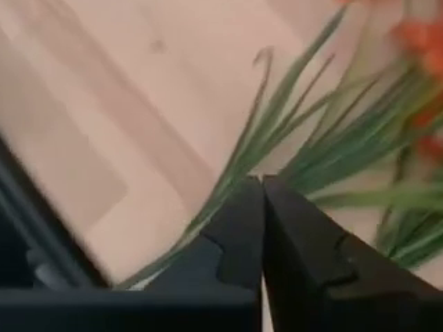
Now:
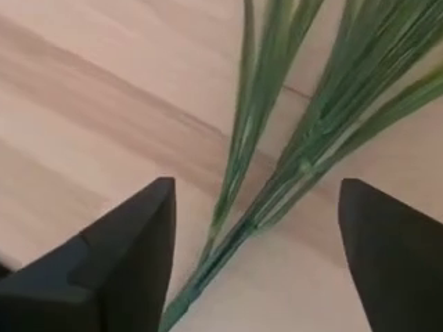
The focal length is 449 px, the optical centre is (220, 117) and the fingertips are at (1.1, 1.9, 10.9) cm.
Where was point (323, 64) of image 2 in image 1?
[287, 161]
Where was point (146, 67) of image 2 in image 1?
[182, 119]
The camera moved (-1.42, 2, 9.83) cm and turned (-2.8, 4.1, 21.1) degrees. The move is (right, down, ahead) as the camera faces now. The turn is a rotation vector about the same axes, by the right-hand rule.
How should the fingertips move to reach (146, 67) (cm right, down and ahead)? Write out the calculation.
In image 1: (182, 119)
Lens distortion: small
With the camera's turn undone = (182, 119) rotated by (2.8, -4.1, -21.1) degrees = (149, 117)
Disparity in y = 117 - 67 = 50 px
Pixels from centre = 117 - 117 = 0 px
Depth = (focal length * move down - pixels from centre * move ahead) / disparity = (449 * 2 - 0 * 9.83) / 50 = (898 - 0) / 50 = 898 / 50 = 18.0 cm
Right of the camera = (x - centre x) * depth / focal length = (146 - 220) * 18.0 / 449 = -3.0 cm
Down from the camera = (y - centre y) * depth / focal length = (67 - 117) * 18.0 / 449 = -2.0 cm
From the fingertips = (right, down, depth) - fingertips = (-3.0, -2.0, 18.0) - (1.1, 1.9, 10.9) = (-4.1, -3.9, 7.1) cm
Between the fingers? no
